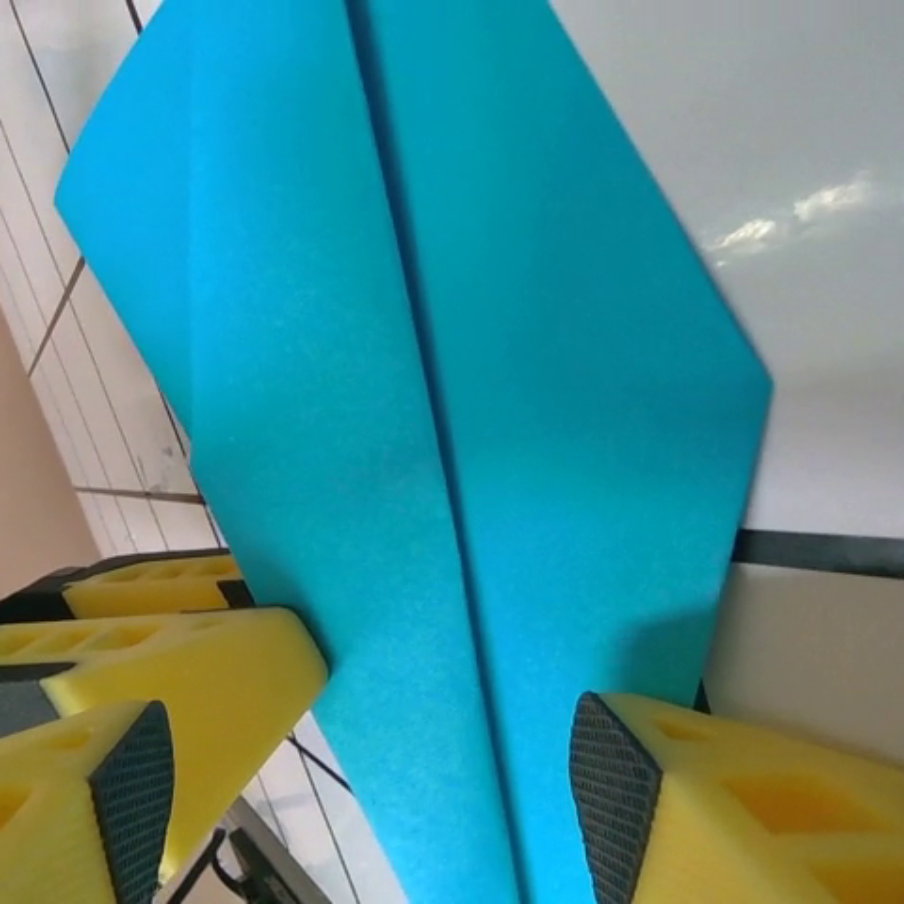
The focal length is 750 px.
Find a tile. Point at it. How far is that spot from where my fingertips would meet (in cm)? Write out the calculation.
Where the fingertips would meet: at (371, 734), depth ≈ 9.3 cm
Tile: at (140, 409), depth ≈ 29.8 cm
Ahead = object depth - fingertip depth = 29.8 - 9.3 = 20.5 cm
Right of the fingertips ≈ -8.8 cm
Down from the fingertips ≈ -5.5 cm
Straight-line distance = sqrt(ahead^2 + right^2 + down^2) = sqrt(20.5^2 + (-8.8)^2 + (-5.5)^2) = 23.0 cm
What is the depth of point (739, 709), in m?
0.086
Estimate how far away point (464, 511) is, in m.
0.107
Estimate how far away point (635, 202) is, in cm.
7.3
